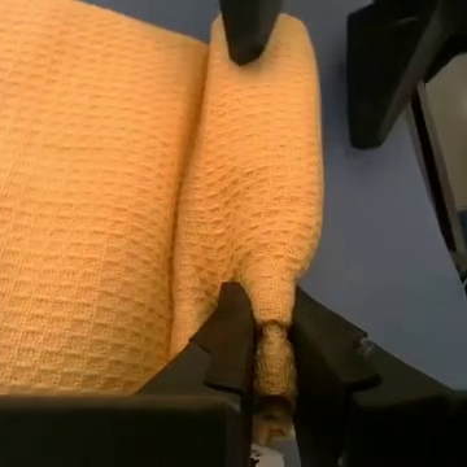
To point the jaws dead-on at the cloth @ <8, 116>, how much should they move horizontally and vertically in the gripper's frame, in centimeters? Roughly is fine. left 7cm / up 5cm
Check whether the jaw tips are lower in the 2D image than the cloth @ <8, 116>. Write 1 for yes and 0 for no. 1
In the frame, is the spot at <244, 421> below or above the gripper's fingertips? below
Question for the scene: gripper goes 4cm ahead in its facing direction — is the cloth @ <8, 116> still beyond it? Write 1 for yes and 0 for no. 0
